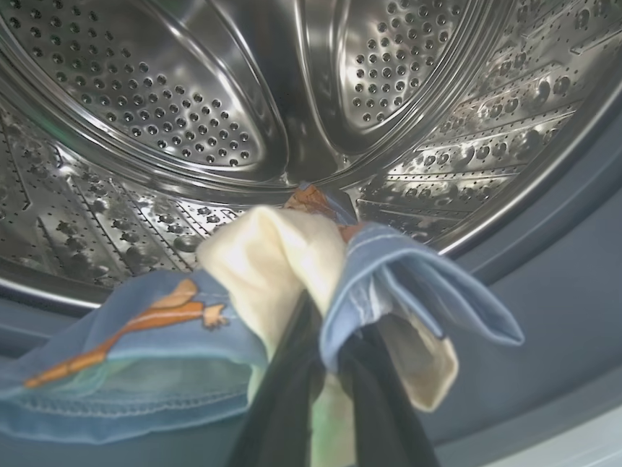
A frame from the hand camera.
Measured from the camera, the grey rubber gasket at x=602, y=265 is eleven centimetres away.
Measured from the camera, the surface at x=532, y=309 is thirteen centimetres away.
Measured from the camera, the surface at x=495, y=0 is thirty-two centimetres away.
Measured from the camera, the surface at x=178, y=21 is thirty-six centimetres away.
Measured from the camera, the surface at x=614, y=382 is ten centimetres away.
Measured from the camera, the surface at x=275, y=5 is thirty-five centimetres away.
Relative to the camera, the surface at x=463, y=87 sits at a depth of thirty-six centimetres.
